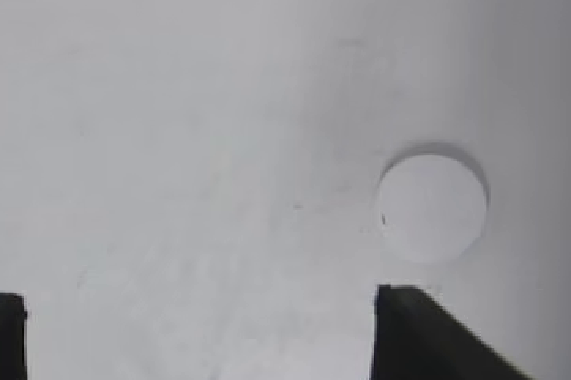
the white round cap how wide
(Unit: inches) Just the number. 1.5
